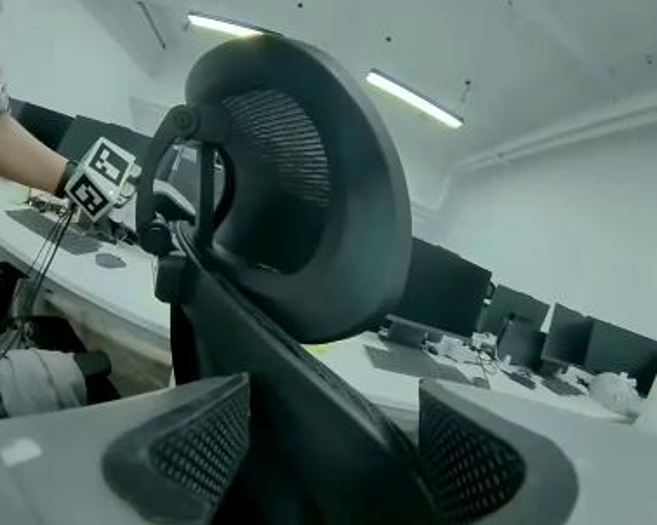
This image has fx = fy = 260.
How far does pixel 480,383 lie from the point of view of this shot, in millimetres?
856 millimetres

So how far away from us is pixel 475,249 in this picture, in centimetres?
295.2 centimetres

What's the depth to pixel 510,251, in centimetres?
243.8 centimetres

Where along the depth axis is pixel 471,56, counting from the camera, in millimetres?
1909 millimetres

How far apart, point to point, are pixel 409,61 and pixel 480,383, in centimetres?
298.2 centimetres

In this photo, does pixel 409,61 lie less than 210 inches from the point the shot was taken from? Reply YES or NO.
YES

